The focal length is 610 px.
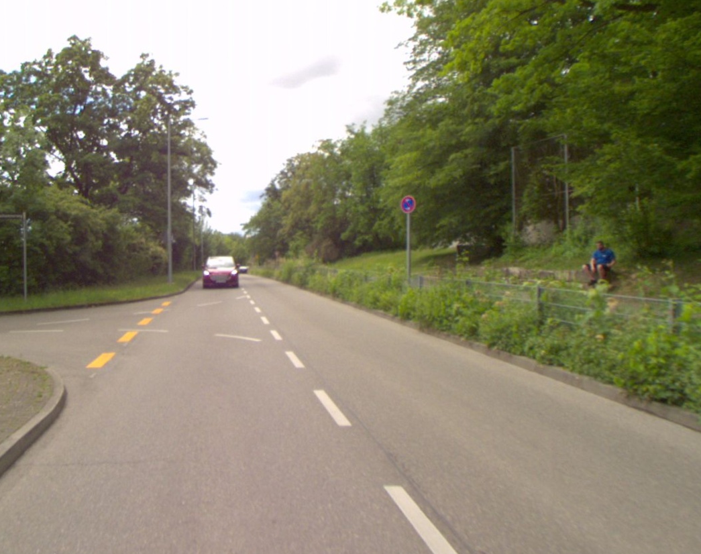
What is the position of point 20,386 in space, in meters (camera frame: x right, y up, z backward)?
(-4.32, -1.45, -7.27)

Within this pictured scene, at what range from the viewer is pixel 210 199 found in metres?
52.8

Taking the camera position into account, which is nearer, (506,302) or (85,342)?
(506,302)

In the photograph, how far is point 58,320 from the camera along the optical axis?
17.0 m

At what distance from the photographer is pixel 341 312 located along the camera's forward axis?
17.6m

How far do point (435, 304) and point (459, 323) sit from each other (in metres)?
1.13

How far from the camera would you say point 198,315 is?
17490 millimetres

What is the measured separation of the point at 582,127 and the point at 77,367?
12159 mm

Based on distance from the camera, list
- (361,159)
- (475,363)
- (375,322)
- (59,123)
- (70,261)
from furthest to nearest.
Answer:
1. (361,159)
2. (59,123)
3. (70,261)
4. (375,322)
5. (475,363)

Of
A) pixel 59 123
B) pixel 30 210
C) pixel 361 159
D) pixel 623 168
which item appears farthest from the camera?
pixel 361 159

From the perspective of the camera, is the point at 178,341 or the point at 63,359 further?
the point at 178,341

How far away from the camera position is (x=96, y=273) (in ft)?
85.4

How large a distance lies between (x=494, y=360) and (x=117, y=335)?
8382mm

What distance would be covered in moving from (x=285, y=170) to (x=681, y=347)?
242ft

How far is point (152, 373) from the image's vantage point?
8.88 m

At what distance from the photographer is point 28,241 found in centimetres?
1915

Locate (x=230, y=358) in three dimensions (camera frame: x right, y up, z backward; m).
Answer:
(-2.11, -1.39, -10.22)

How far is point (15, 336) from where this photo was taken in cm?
1360

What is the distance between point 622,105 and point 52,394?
15.0 metres

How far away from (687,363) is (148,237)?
42472 millimetres

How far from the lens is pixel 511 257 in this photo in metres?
25.9

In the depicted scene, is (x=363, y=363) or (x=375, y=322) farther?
(x=375, y=322)

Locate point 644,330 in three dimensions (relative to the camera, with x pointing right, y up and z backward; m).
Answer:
(2.90, -0.54, -7.18)
